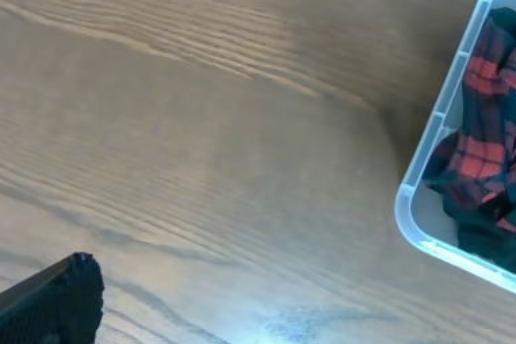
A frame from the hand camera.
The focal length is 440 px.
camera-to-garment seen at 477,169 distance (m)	0.299
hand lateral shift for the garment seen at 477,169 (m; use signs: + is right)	0.121
